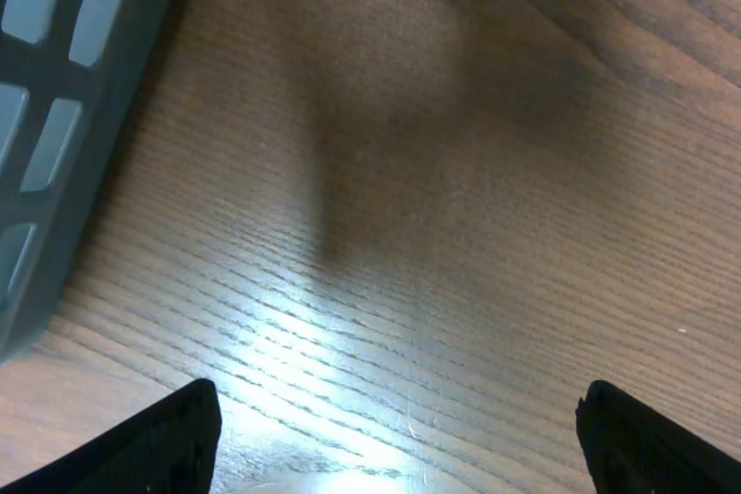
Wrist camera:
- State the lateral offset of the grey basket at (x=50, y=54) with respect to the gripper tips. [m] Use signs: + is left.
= 0.087
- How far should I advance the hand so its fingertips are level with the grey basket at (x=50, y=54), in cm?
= 5.2
